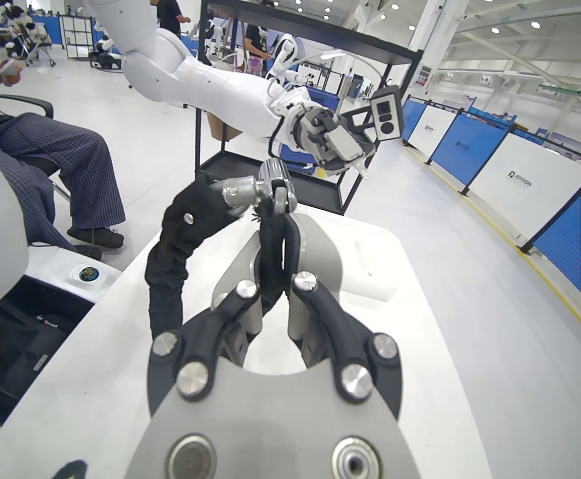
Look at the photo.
Is the point at (465, 121) nearer the camera than the point at (308, 300), or is it the reverse? Tell me briefly. Closer: the point at (308, 300)
Note to self: check how much farther the point at (71, 36) is from the camera than the point at (407, 360). Report lengths in meters. Tell me briefly. Something like 2.886m.
If I'm looking through this camera, how far away is the point at (204, 287) (meters)? Tell me briefly. It's roughly 0.372m from the lens.
